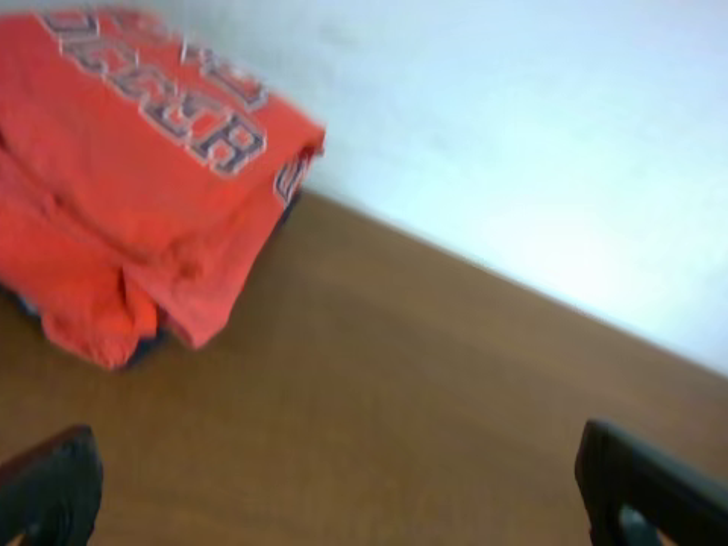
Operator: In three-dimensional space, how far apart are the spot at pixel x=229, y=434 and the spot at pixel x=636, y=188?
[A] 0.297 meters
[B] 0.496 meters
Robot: [B]
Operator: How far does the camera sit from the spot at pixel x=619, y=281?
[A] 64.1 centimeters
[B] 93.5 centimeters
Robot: [A]
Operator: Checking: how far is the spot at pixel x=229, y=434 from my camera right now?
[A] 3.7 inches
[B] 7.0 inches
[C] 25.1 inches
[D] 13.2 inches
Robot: [D]
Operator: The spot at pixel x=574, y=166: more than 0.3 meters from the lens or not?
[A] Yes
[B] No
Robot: [A]
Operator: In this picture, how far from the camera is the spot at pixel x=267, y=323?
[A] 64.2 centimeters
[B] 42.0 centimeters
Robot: [B]
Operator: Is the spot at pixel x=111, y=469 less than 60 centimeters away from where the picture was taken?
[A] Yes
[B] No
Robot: [A]
